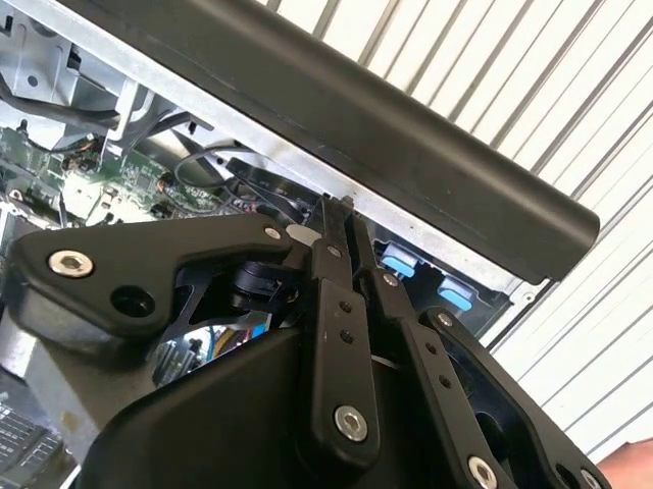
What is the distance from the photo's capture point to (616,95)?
279 mm

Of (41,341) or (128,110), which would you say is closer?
(41,341)

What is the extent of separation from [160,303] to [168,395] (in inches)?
0.66

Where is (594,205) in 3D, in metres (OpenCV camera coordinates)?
(0.210, -0.029, 0.312)

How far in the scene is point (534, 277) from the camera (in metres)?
0.172

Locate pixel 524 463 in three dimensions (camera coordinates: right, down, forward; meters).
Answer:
(0.043, 0.047, 0.086)

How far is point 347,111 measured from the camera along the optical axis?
157 mm

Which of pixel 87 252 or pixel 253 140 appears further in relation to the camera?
pixel 253 140

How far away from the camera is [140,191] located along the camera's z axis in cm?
34.9

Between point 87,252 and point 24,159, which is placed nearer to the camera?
point 87,252

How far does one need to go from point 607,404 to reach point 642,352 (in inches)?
2.56

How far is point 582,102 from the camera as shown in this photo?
284 mm

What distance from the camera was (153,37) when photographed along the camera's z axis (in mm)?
157

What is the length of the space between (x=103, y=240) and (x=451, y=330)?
0.299 feet

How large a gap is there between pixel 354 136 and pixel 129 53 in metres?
0.097

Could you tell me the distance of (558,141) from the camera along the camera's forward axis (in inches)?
11.70

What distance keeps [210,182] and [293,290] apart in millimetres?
254

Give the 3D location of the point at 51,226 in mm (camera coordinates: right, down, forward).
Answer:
(-250, -15, 366)

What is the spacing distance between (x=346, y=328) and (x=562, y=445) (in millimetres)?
53

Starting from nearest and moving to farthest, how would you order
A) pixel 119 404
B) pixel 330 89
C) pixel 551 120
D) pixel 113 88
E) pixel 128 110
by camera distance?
pixel 119 404
pixel 330 89
pixel 128 110
pixel 113 88
pixel 551 120

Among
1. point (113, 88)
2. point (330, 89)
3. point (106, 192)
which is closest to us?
point (330, 89)

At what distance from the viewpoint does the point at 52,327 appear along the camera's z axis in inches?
2.55

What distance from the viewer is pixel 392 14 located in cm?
27.5
